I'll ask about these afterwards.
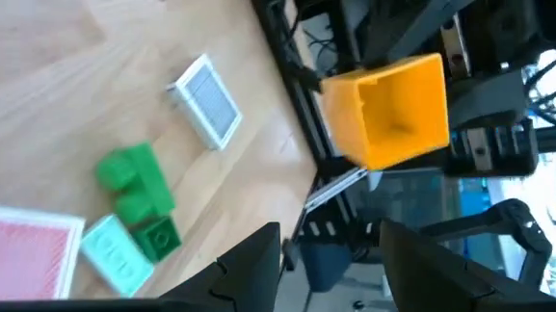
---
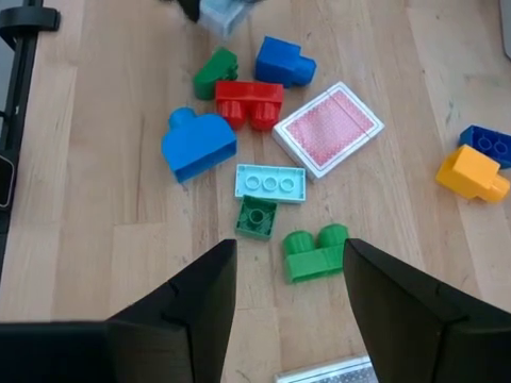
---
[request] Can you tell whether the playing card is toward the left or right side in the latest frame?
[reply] Right.
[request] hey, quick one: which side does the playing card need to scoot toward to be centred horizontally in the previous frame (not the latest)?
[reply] Right.
